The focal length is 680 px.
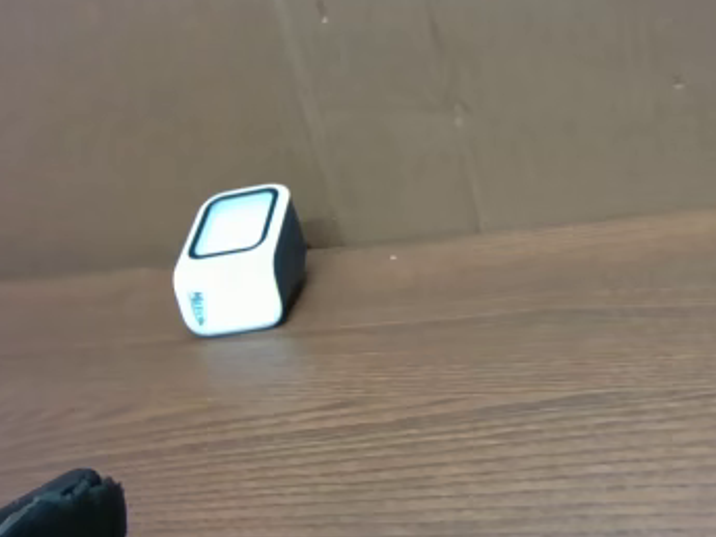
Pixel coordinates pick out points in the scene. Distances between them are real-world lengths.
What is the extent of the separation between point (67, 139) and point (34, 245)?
169 millimetres

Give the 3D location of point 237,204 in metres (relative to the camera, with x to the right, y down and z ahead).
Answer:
(-0.106, -0.059, 0.638)

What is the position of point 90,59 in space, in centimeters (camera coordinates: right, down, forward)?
(-26.4, -21.2, 72.4)

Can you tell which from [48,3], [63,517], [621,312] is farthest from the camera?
[48,3]

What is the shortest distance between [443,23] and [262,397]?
0.343 metres

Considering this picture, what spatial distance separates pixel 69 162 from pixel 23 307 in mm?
168

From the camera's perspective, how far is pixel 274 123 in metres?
0.681

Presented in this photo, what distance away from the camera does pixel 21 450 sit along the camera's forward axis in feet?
1.715

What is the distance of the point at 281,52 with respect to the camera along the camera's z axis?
0.643 meters

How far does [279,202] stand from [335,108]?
0.108 meters

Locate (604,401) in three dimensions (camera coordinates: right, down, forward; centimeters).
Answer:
(14.6, 7.9, 38.1)

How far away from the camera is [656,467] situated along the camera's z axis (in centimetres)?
32.4

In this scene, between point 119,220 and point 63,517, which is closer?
point 63,517

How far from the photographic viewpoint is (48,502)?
8.7cm

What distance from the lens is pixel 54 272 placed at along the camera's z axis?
2.950ft

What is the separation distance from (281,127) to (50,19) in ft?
0.834

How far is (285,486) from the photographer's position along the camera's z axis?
40.1 centimetres

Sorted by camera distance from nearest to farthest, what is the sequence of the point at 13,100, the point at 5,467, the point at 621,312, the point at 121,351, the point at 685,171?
1. the point at 621,312
2. the point at 5,467
3. the point at 685,171
4. the point at 121,351
5. the point at 13,100

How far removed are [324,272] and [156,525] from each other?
12.36 inches

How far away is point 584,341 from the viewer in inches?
17.36

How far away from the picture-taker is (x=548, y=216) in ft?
2.045

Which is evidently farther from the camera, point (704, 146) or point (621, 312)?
point (704, 146)
